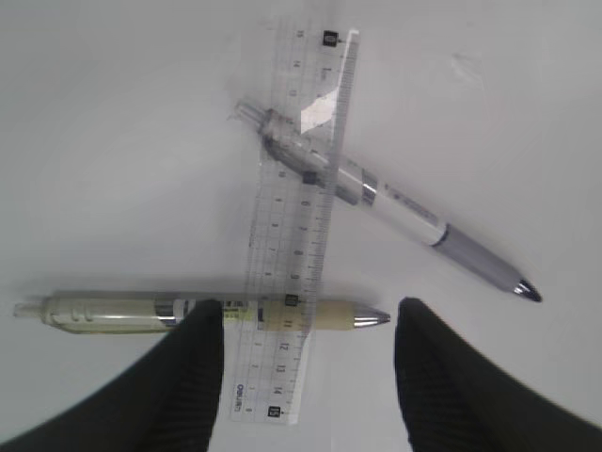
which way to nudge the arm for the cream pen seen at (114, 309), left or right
left

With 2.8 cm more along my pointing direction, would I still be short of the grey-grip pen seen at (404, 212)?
yes

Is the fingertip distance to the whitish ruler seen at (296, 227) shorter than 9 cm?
yes

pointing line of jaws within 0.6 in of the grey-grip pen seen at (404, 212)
no

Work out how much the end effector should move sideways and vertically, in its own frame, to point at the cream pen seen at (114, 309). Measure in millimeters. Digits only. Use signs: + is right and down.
-76, 28

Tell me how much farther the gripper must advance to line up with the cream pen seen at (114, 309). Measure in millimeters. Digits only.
54

